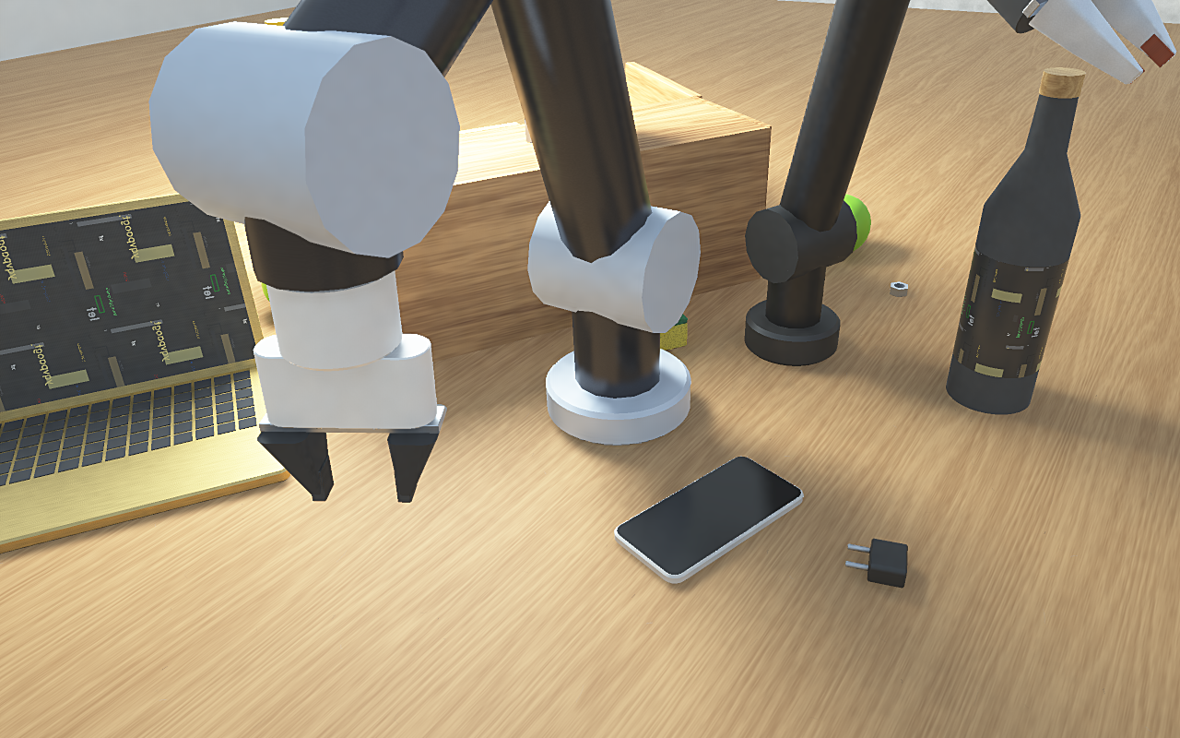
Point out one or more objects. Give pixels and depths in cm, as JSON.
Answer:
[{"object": "laptop", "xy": [124, 367], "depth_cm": 86.0}, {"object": "nut", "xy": [899, 289], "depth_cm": 101.0}]

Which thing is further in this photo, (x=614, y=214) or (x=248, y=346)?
(x=248, y=346)

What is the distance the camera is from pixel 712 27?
8.426 feet

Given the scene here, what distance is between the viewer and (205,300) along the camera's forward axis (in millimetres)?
871

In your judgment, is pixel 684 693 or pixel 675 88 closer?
pixel 684 693

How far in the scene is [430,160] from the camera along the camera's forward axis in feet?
1.468

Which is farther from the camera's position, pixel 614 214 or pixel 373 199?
pixel 614 214

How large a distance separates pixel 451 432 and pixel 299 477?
28.1 cm

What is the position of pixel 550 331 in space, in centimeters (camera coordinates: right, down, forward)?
(-4.4, -4.2, 97.2)

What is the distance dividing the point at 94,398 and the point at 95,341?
58 mm

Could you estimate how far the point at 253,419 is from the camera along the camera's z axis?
0.818 meters

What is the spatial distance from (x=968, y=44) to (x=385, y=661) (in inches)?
88.05

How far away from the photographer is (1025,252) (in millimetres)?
721

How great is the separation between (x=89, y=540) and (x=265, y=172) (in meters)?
0.458

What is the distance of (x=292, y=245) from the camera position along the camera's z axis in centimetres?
43.5

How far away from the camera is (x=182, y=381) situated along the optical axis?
2.900ft

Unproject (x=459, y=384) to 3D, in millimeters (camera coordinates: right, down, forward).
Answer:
(-134, 16, 884)

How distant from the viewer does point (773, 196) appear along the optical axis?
4.324 feet
